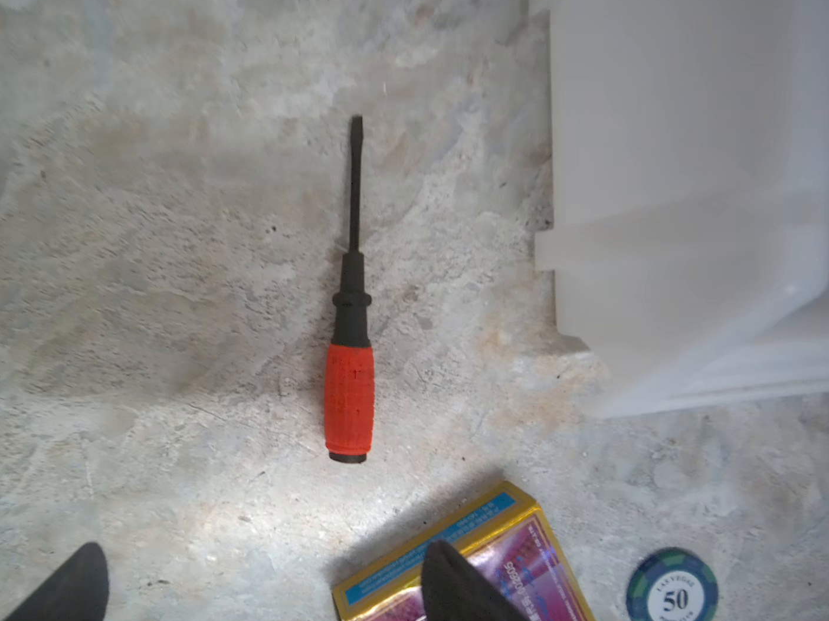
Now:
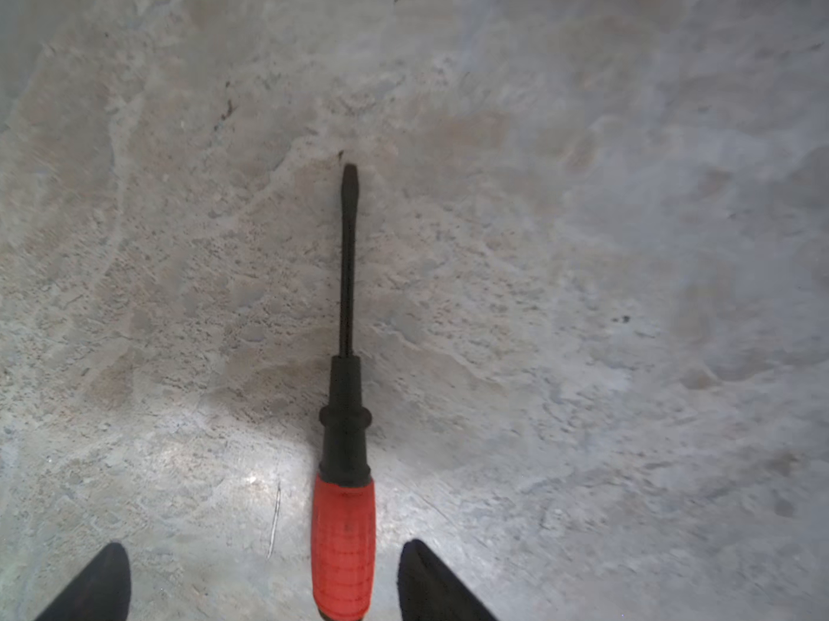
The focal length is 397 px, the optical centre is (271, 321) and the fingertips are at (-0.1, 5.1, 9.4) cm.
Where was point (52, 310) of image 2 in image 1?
out of view
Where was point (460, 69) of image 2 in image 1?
[104, 98]
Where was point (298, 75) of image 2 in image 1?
out of view
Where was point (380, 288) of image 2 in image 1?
[103, 258]
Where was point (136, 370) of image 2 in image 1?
out of view
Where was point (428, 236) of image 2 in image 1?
[124, 212]
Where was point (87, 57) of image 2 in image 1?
out of view
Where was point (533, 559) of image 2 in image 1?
[285, 423]
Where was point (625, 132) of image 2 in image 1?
[223, 110]
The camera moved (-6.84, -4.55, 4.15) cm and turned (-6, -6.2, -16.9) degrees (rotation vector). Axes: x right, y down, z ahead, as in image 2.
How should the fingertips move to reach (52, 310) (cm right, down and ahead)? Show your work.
Match in image 1: out of view, so can't triangulate
Estimated depth ≈ 12.6 cm
Right of the camera = (x - centre x) · depth / focal length = (52 - 271) · 12.6 / 397 = -7.0 cm
Down from the camera = (y - centre y) · depth / focal length = (310 - 321) · 12.6 / 397 = -0.3 cm
Offset = (right, down, depth) - fingertips = (-7.0, -0.3, 12.6) - (-0.1, 5.1, 9.4) = (-6.9, -5.4, 3.2) cm
Between the fingers? no
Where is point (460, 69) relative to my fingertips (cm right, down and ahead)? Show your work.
Match in image 1: (104, 98)
Lens distortion: small
Without the rotation = (104, 98) rotated by (6, 6.2, 16.9) degrees = (222, 13)
Shift in x = 222 - 460 = -238 px
Pixels from centre = 222 - 271 = -49 px
Depth = (focal length · move right - pixels from centre · move ahead) / shift = (397 · (-6.84) - (-49) · 4.15) / (-238) = (-2715.48 - (-203.35)) / (-238) = -2512.13 / (-238) = 10.6 cm
Right of the camera ≈ 5.1 cm
Down from the camera ≈ -6.3 cm
Offset = (right, down, depth) - fingertips = (5.1, -6.3, 10.6) - (-0.1, 5.1, 9.4) = (5.2, -11.4, 1.2) cm
Between the fingers? no
